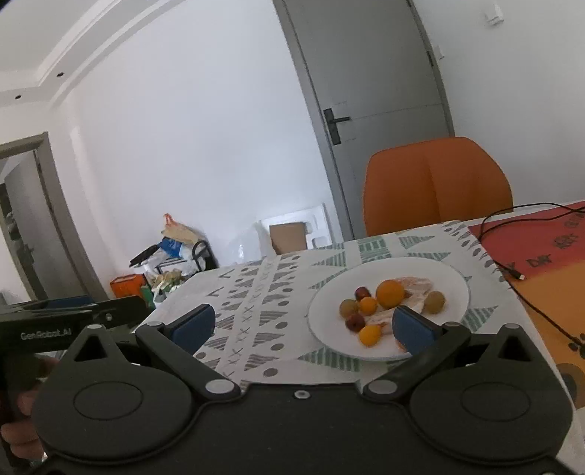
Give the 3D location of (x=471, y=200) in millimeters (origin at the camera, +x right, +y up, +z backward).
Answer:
(544, 115, -715)

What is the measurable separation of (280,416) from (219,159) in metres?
1.970

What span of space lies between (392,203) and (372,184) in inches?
3.20

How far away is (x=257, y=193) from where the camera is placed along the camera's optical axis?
1.898 m

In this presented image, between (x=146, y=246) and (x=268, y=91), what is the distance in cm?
167.1

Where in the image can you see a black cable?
[514, 273]

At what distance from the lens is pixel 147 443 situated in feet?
0.114

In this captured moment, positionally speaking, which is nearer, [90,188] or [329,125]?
[329,125]

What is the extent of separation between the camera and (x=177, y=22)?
1.503 metres

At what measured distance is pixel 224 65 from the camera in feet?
5.255

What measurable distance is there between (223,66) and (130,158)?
1.084 meters

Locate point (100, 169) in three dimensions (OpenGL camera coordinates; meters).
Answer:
(-1.775, 0.632, -2.070)

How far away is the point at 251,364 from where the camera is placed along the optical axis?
1.126ft

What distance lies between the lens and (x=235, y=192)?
192.7 cm

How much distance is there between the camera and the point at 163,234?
218.8 cm

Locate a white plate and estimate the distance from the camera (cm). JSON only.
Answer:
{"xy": [328, 303], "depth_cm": 37.8}

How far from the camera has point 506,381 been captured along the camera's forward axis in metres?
0.045

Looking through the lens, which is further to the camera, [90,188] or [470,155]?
[90,188]

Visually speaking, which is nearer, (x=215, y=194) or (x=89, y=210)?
(x=215, y=194)
